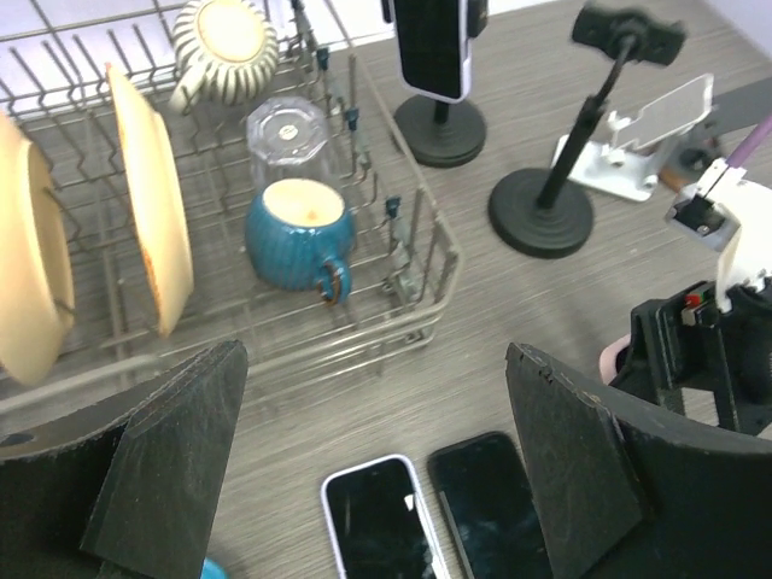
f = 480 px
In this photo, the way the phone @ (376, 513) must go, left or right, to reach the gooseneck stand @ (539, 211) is right.
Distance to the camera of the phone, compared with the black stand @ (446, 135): closer.
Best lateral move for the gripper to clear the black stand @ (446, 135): left.
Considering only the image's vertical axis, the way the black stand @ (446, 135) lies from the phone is up.
